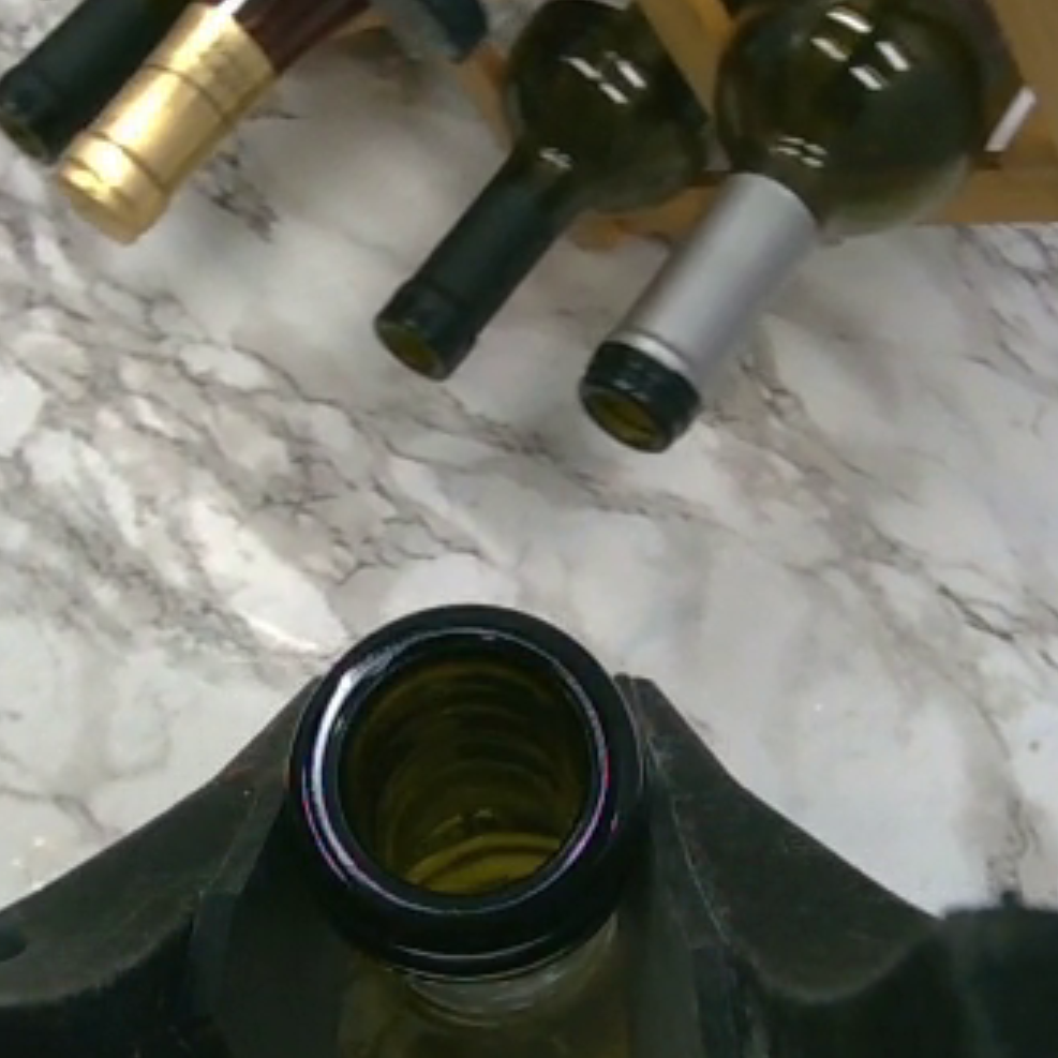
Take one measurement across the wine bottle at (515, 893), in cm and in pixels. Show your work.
True size ≈ 2.7 cm
Opposite edges: (319, 893), (622, 893)
Size in the image = 622 − 319 = 303 px
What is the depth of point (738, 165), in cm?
32.0
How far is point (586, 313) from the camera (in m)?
0.478
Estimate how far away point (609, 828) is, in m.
0.114
